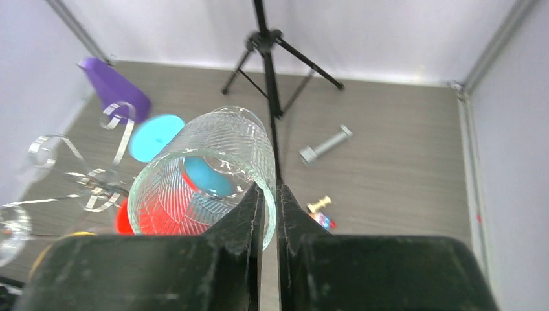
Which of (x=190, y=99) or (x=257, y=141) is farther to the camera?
(x=190, y=99)

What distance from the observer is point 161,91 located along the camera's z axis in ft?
2.904

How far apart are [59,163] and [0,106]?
20.0 cm

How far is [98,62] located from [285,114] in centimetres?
49.5

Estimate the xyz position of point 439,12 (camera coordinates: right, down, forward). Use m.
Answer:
(0.369, -0.323, 0.623)

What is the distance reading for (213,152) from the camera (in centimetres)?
12.3

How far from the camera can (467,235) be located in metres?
0.574

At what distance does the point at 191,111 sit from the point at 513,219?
2.624 ft

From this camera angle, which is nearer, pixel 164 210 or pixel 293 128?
pixel 164 210

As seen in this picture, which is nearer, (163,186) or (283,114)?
(163,186)

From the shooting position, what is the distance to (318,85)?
817mm

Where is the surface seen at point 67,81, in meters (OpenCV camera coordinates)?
(-0.686, -0.244, 0.910)

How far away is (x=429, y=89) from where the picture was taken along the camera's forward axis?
765mm

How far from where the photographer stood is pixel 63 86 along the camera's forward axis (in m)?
0.899

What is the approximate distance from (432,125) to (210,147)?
72.8cm

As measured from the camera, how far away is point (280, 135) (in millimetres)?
751

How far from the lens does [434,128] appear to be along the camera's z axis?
2.313 feet

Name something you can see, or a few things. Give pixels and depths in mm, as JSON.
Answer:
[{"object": "bowl", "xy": [201, 172], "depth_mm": 178}]
